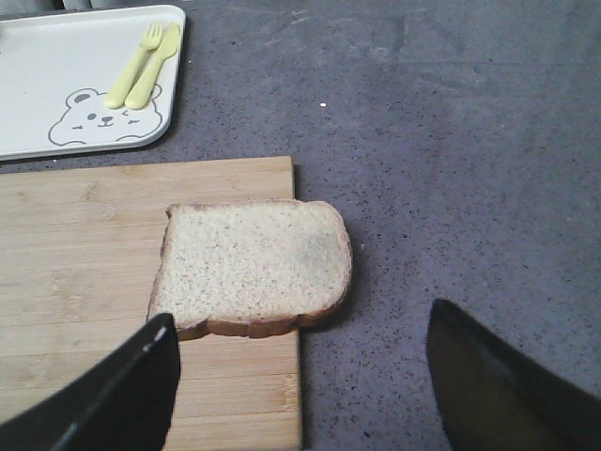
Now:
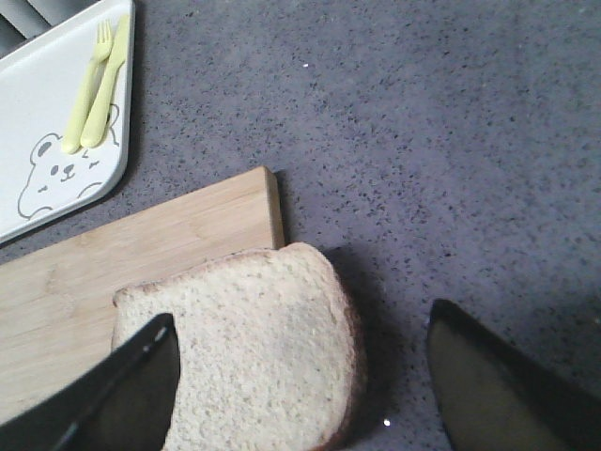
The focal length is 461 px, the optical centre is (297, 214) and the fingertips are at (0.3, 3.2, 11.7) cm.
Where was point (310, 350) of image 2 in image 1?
[322, 260]
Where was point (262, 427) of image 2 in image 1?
[284, 297]
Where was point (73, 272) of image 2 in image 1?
[115, 190]
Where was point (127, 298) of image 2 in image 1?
[179, 210]
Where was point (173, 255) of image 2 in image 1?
[210, 195]
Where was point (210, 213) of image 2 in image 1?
[244, 175]
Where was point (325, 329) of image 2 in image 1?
[333, 251]
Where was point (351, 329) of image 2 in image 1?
[351, 253]
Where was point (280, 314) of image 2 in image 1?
[302, 238]
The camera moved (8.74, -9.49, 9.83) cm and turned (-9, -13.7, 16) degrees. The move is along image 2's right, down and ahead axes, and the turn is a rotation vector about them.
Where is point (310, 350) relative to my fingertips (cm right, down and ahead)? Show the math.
Same point in image 1: (322, 260)
Lens distortion: small
Corrected for the turn = (322, 260) rotated by (9, 13.7, -16) degrees = (437, 164)
Disparity in y = 164 − 350 = -186 px
Pixels from centre = 164 − 214 = -50 px
Depth = (focal length × move down − pixels from centre × move ahead) ÷ disparity = (461 × (-9.49) − (-50) × 9.83) ÷ (-186) = (-4374.89 − (-491.5)) ÷ (-186) = -3883.39 ÷ (-186) = 20.9 cm
Right of the camera = (x − centre x) × depth ÷ focal length = (310 − 297) × 20.9 ÷ 461 = 0.6 cm
Down from the camera = (y − centre y) × depth ÷ focal length = (350 − 214) × 20.9 ÷ 461 = 6.2 cm
Offset = (right, down, depth) − fingertips = (0.6, 6.2, 20.9) − (0.3, 3.2, 11.7) = (0.3, 3.0, 9.2) cm
Between the fingers? no
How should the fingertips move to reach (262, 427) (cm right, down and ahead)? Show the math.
Same point in image 1: (284, 297)
Lens distortion: small
Corrected for the turn = (284, 297) rotated by (9, 13.7, -16) degrees = (408, 210)
Disparity in y = 210 − 427 = -217 px
Pixels from centre = 210 − 214 = -4 px
Depth = (focal length × move down − pixels from centre × move ahead) ÷ disparity = (461 × (-9.49) − (-4) × 9.83) ÷ (-217) = (-4374.89 − (-39.32)) ÷ (-217) = -4335.57 ÷ (-217) = 20.0 cm
Right of the camera = (x − centre x) × depth ÷ focal length = (262 − 297) × 20.0 ÷ 461 = -1.5 cm
Down from the camera = (y − centre y) × depth ÷ focal length = (427 − 214) × 20.0 ÷ 461 = 9.2 cm
Offset = (right, down, depth) − fingertips = (-1.5, 9.2, 20.0) − (0.3, 3.2, 11.7) = (-1.8, 6.0, 8.3) cm
Between the fingers? no
